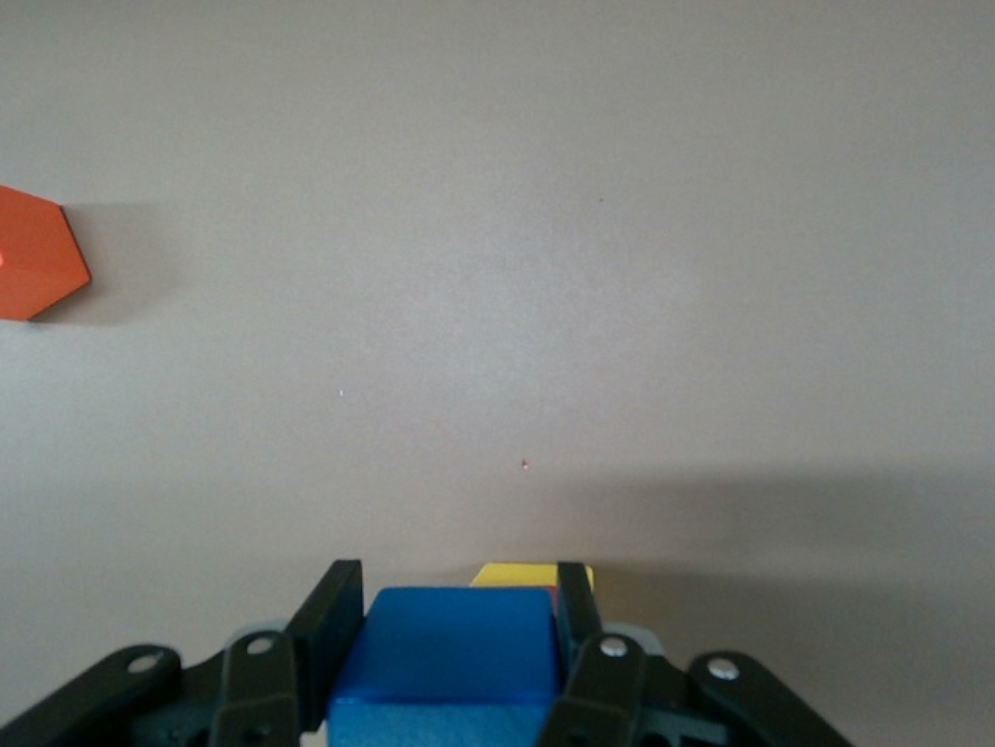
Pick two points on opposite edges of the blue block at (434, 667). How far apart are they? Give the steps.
Physical span ≈ 4.6 cm
Endpoints: (344, 667), (557, 667)
Span in the image = 557 - 344 = 213 px
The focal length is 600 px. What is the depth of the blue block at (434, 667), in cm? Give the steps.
Distance from the camera = focal length · physical span / span in the image = 600 · 4.6 / 213 = 13.0 cm
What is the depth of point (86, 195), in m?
0.32
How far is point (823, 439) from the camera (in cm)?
25.2
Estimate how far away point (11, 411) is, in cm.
32.8
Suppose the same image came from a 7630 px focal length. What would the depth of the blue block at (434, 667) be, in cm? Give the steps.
Distance from the camera = focal length · physical span / span in the image = 7630 · 4.6 / 213 = 164.8 cm
